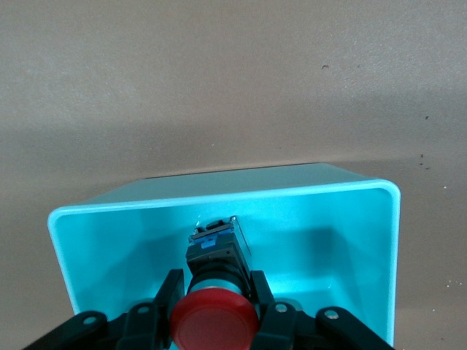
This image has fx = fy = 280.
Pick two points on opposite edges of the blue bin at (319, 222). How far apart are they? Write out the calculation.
Real span ≈ 14.1 cm
Edges: (49, 226), (396, 257)
Span in the image = √((396 - 49)² + (257 - 226)²) = 348 px
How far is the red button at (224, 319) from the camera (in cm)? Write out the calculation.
Real span ≈ 3.6 cm
Edges: (170, 319), (257, 319)
Span in the image = 257 - 170 = 87 px
Depth = focal length · real span / span in the image = 280 · 3.6 / 87 = 11.6 cm
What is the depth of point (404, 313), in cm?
20.0
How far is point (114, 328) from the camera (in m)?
0.111
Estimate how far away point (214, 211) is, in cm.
18.6
